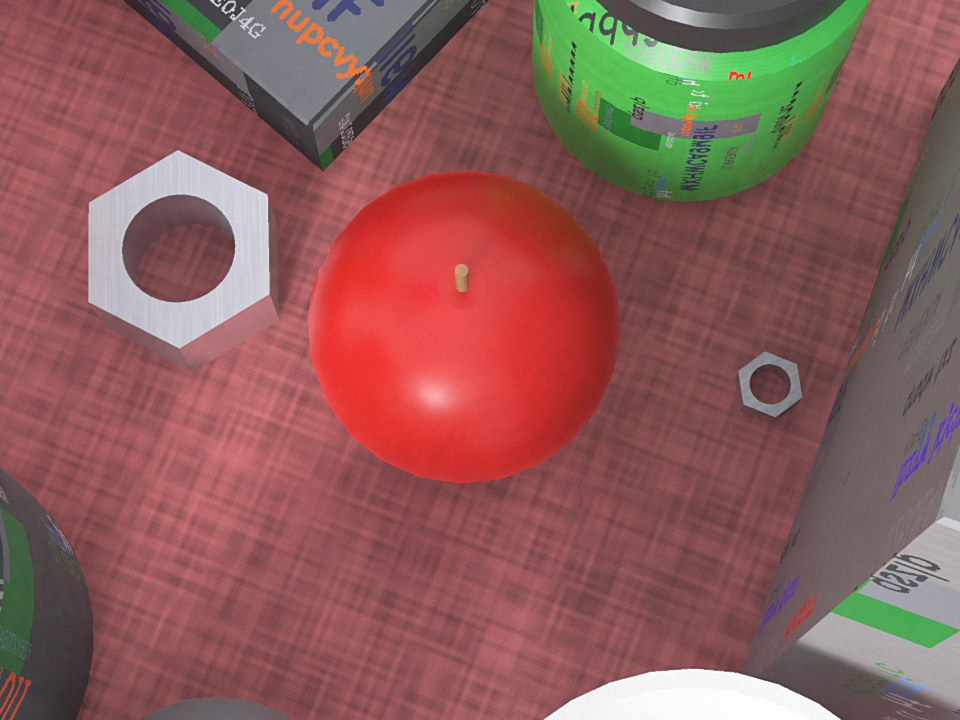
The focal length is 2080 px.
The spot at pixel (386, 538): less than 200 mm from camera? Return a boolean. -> False
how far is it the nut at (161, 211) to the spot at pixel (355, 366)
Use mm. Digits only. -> 73
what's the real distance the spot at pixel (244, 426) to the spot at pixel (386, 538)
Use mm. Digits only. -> 40
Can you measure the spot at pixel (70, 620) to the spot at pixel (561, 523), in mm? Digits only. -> 106
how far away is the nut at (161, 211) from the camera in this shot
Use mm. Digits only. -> 454
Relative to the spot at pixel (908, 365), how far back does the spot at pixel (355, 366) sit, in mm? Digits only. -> 79
